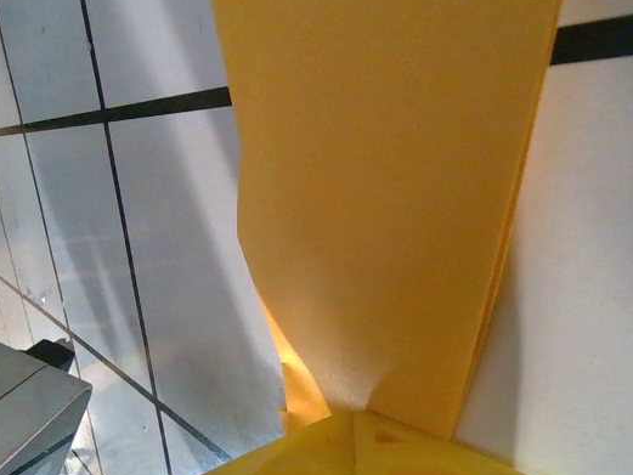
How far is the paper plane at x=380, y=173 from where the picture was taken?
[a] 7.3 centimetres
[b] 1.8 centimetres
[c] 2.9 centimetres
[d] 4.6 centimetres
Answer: [a]
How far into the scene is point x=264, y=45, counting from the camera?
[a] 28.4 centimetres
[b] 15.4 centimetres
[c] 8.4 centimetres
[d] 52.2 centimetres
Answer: [c]
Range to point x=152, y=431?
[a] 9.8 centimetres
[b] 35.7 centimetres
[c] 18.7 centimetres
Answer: [c]
